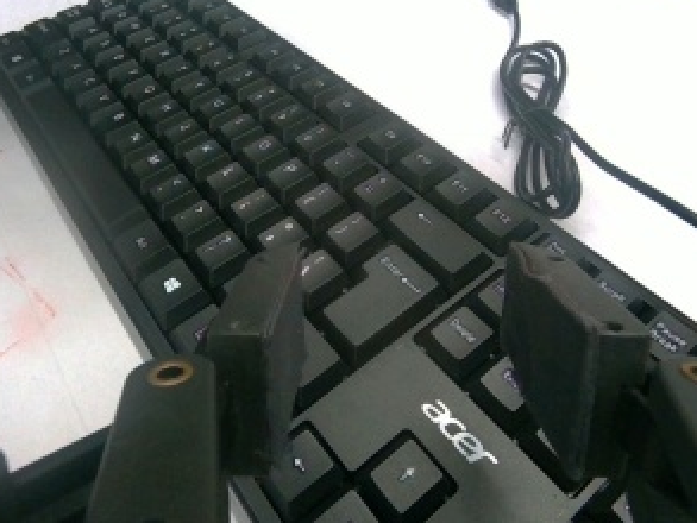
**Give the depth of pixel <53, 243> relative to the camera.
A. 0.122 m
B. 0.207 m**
B

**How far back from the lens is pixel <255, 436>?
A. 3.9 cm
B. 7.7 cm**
B

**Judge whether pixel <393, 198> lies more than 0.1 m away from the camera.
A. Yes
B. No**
A

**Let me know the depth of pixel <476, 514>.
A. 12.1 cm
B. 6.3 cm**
A

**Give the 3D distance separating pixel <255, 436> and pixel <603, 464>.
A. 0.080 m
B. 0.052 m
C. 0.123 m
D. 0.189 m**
B

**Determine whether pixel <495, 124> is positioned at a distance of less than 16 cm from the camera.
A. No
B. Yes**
A

